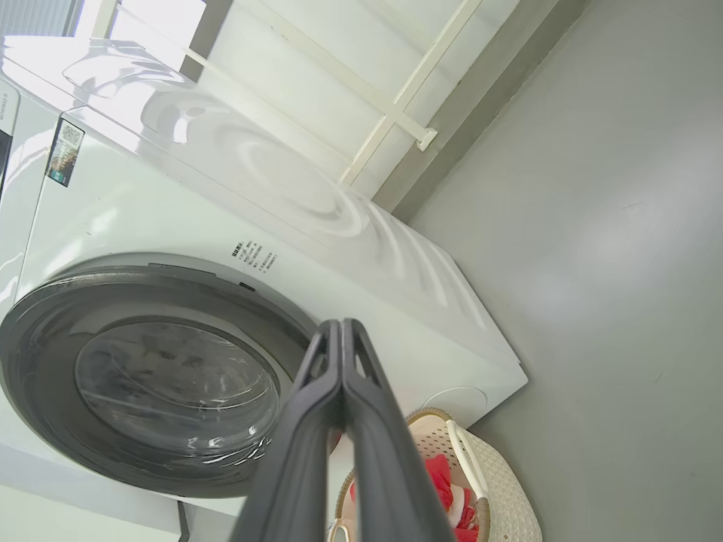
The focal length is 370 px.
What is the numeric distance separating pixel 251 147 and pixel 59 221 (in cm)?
29.5

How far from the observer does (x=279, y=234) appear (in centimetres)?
41.3

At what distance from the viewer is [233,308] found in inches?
15.84

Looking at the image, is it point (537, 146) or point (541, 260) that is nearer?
point (541, 260)

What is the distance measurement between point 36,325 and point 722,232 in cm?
83.5

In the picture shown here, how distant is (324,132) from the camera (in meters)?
1.208

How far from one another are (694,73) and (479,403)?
634 millimetres

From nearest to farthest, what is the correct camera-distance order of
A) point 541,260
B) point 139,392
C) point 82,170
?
point 82,170 < point 139,392 < point 541,260

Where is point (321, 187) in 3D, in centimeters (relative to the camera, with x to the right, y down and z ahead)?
(-7.3, -14.6, 64.1)

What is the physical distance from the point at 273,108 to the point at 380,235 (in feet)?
2.468

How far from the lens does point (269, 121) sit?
116.3 centimetres

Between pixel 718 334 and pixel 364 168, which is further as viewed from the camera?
pixel 364 168

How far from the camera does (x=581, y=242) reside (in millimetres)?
659

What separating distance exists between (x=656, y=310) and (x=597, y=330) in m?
0.077

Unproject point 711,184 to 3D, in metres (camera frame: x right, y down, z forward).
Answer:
(0.462, -0.114, 0.517)

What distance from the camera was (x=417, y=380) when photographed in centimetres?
53.9

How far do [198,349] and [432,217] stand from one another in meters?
0.847

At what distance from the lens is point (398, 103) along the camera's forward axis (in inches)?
44.88

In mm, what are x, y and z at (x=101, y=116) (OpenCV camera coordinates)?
(-276, -165, 362)

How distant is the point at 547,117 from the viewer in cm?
94.3

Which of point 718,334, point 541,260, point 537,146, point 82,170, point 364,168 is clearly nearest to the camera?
point 82,170

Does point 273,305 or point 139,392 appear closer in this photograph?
point 273,305

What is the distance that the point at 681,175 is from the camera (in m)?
0.560
